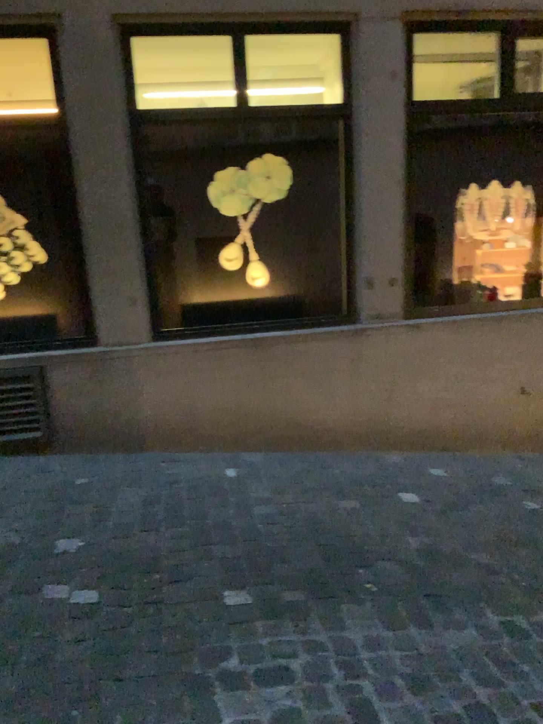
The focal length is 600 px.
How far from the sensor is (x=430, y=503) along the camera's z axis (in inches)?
121

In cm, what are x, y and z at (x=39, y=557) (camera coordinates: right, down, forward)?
(-92, 81, 237)

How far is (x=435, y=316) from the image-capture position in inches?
141

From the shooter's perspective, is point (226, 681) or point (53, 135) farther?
point (53, 135)

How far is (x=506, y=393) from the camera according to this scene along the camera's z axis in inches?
149

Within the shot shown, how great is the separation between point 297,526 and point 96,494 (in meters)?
0.98

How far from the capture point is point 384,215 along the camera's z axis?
135 inches

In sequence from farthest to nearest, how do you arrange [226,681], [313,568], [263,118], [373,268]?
1. [373,268]
2. [263,118]
3. [313,568]
4. [226,681]

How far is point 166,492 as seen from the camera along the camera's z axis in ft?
9.81

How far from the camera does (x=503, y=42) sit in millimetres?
3328

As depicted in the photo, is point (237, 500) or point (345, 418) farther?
point (345, 418)

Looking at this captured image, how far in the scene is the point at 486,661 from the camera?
1988 millimetres

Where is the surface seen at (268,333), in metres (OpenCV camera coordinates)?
(-0.01, -0.12, 3.45)

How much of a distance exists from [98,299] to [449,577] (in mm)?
2227

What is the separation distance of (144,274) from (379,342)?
142cm

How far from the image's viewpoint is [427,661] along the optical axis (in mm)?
1971

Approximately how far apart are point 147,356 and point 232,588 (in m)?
1.49

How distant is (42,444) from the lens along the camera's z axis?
132 inches

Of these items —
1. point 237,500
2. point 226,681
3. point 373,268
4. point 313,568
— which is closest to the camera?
point 226,681

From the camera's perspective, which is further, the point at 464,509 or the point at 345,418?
the point at 345,418

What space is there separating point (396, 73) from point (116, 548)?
110 inches

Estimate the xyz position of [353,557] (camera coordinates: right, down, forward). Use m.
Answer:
(0.35, 0.86, 2.54)

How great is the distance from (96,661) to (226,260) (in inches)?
85.1
